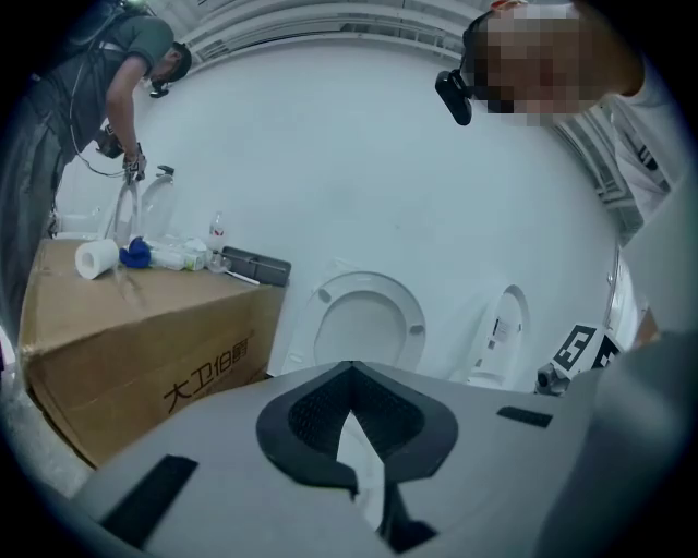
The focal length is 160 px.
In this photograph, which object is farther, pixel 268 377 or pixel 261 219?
pixel 268 377

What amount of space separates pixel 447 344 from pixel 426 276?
37.2cm

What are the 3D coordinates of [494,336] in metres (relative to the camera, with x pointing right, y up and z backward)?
(0.688, -0.266, -0.605)

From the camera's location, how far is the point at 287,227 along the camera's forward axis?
700 mm

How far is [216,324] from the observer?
342 mm

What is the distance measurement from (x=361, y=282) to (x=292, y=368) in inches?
12.45

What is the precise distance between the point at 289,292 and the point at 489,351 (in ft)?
3.196

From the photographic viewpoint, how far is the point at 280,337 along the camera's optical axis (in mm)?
749

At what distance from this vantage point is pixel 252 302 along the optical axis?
486 millimetres

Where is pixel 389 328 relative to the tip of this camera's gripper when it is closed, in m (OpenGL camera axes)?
(0.105, -0.081, -0.325)

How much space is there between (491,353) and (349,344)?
710 millimetres

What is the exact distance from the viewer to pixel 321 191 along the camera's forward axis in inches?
26.95

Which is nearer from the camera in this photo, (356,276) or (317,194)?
(356,276)

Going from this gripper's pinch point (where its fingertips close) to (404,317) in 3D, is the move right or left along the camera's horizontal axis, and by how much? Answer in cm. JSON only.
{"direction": "right", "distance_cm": 14.0}

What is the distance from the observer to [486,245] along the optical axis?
0.675m

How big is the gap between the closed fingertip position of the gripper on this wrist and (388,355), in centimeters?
37.4

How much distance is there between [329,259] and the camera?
2.325 feet

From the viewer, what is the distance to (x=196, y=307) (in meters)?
0.266

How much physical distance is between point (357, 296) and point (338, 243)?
1.117 ft

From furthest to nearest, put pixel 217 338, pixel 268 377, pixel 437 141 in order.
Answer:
pixel 268 377 > pixel 437 141 > pixel 217 338

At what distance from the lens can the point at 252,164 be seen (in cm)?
68.1

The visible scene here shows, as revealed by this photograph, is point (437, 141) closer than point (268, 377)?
Yes

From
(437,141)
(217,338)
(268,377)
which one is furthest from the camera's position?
(268,377)

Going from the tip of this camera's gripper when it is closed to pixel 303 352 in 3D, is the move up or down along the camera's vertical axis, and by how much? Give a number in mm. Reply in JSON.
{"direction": "down", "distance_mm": 148}

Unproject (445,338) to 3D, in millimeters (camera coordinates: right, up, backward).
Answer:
(477, -289, -720)

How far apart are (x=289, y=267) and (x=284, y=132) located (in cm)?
75.4

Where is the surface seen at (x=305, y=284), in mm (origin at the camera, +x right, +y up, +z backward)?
(-192, -22, -721)
